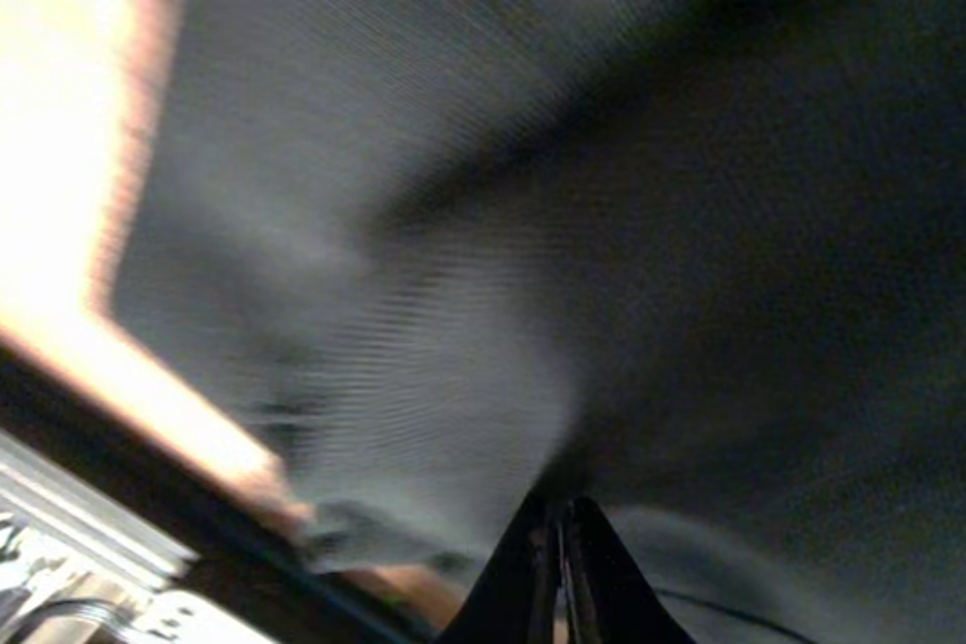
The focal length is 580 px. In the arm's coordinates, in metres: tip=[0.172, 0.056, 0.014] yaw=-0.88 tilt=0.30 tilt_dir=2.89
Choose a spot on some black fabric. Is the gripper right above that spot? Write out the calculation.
Black fabric: at (664, 256)
Going straight down, the gripper lands at: (586, 418)
Offset right in the image ≈ 0.011 m
Offset up in the image ≈ 0.037 m
Image right, in the arm's axes = (cos(yaw), sin(yaw)) = (cos(-0.88), sin(-0.88)) = (0.637, -0.771)
Image up, in the arm's axes = (-sin(yaw), cos(yaw)) = (0.771, 0.637)
Move = offset right × image right + offset up × image up = 0.011 × (0.637, -0.771) + 0.037 × (0.771, 0.637) = (0.036, 0.015) m
Goal = tip + move = (0.172, 0.056) + (0.036, 0.015) = (0.208, 0.071) m
Length of the move = √(0.036² + 0.015²) = 0.039 m
Lined up (within 0.02 m)? 0.039 ≥ 0.02, so no
